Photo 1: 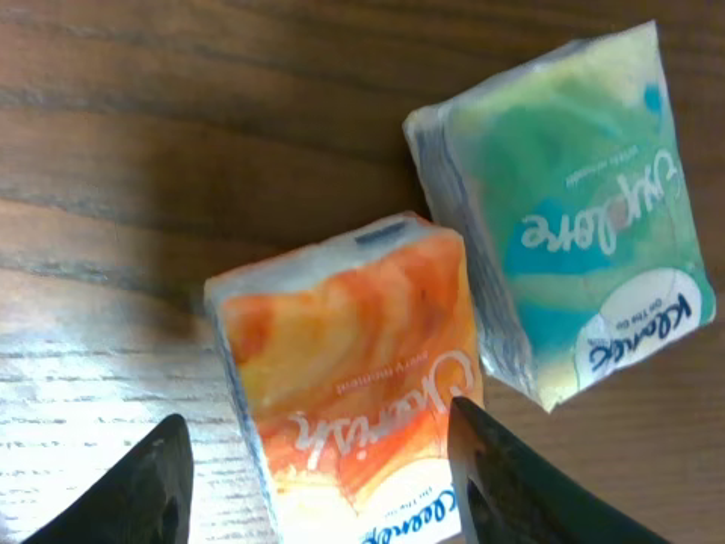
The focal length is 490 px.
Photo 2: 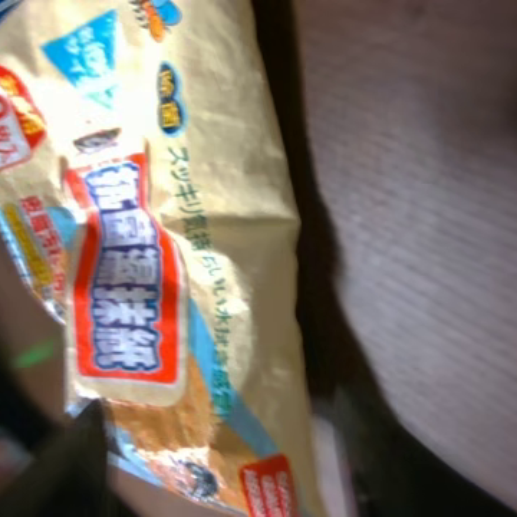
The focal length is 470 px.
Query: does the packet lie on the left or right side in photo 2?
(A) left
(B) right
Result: (A) left
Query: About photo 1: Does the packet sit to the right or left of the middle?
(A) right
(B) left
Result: (A) right
